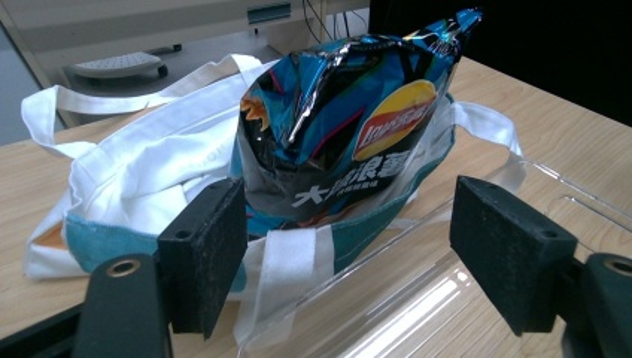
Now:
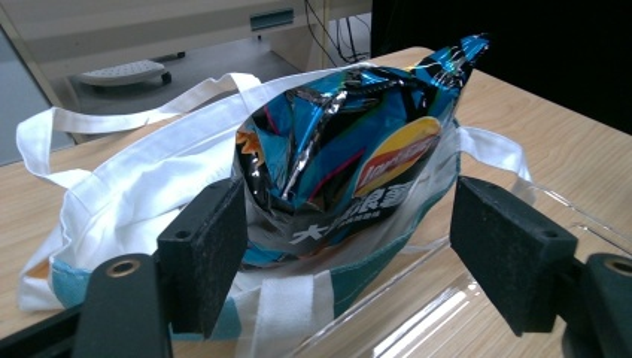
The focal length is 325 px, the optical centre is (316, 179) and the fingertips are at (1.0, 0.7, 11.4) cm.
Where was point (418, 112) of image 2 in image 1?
[415, 75]
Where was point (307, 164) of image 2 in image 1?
[311, 119]
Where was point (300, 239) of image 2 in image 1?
[302, 201]
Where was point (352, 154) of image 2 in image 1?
[353, 112]
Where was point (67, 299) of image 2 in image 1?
[81, 250]
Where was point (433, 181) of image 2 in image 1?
[428, 154]
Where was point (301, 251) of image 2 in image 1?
[302, 217]
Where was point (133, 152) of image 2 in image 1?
[136, 128]
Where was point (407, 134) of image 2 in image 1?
[405, 97]
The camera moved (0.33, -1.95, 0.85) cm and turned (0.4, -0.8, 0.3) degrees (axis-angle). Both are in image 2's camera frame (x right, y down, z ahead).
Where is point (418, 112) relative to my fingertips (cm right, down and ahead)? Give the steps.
In image 1: (415, 75)
Lens distortion: small
Corrected for the turn = (415, 75) rotated by (-0.4, 0.8, -0.3) degrees = (419, 77)
Shift in y = 77 − 112 = -35 px
Pixels from centre = 77 − 179 = -102 px
Depth = (focal length × move down − pixels from centre × move ahead) / shift = (325 × (-1.95) − (-102) × 0.85) / (-35) = (-633.75 − (-86.7)) / (-35) = -547.05 / (-35) = 15.6 cm
Right of the camera = (x − centre x) × depth / focal length = (418 − 316) × 15.6 / 325 = 4.9 cm
Down from the camera = (y − centre y) × depth / focal length = (112 − 179) × 15.6 / 325 = -3.2 cm
Offset = (right, down, depth) − fingertips = (4.9, -3.2, 15.6) − (1.0, 0.7, 11.4) = (3.9, -3.9, 4.2) cm
Would the fingertips close on that exact spot? no
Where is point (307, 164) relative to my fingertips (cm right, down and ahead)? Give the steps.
In image 1: (311, 119)
Lens distortion: small
Corrected for the turn = (311, 119) rotated by (-0.4, 0.8, -0.3) degrees = (315, 121)
Shift in y = 121 − 164 = -43 px
Pixels from centre = 121 − 179 = -58 px
Depth = (focal length × move down − pixels from centre × move ahead) / shift = (325 × (-1.95) − (-58) × 0.85) / (-43) = (-633.75 − (-49.3)) / (-43) = -584.45 / (-43) = 13.6 cm
Right of the camera = (x − centre x) × depth / focal length = (307 − 316) × 13.6 / 325 = -0.4 cm
Down from the camera = (y − centre y) × depth / focal length = (164 − 179) × 13.6 / 325 = -0.6 cm
Offset = (right, down, depth) − fingertips = (-0.4, -0.6, 13.6) − (1.0, 0.7, 11.4) = (-1.4, -1.3, 2.2) cm
Would the fingertips close on that exact spot? no
